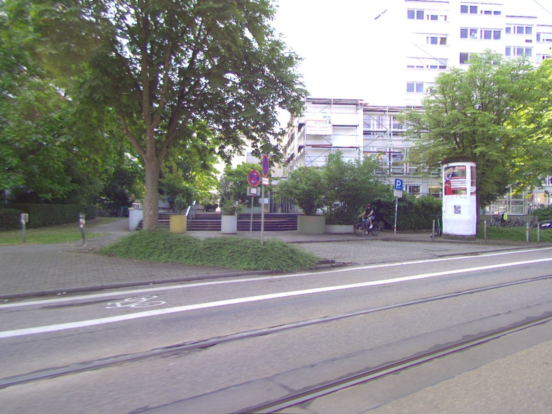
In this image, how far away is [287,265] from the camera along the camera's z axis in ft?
31.0

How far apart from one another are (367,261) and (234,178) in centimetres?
1969

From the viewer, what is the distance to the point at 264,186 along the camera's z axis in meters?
26.9

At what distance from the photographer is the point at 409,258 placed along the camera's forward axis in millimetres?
11596

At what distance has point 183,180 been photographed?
97.6ft

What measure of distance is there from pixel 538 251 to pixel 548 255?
1.09 meters

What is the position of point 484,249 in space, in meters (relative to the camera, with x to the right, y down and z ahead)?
(8.71, 1.72, 14.46)

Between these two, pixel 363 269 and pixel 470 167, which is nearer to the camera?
pixel 363 269

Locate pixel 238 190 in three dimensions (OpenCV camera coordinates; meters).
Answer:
(-3.27, -1.37, 29.18)

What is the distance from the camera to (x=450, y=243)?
16583 mm

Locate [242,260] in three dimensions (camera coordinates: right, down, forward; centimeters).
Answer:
(-98, 148, 972)

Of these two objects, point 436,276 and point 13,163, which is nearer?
point 436,276

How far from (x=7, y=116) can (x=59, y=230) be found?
8074 mm

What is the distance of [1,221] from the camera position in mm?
14389

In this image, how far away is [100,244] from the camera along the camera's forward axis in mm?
11648

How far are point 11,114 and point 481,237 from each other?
26507 millimetres

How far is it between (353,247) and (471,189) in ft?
29.5

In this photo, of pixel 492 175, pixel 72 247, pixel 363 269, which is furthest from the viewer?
pixel 492 175

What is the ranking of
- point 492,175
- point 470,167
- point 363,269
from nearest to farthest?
point 363,269, point 470,167, point 492,175

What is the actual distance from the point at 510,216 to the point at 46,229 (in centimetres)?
4086

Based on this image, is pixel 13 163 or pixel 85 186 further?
pixel 85 186

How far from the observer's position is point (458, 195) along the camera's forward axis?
62.0 feet

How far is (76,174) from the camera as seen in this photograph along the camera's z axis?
19.7 metres
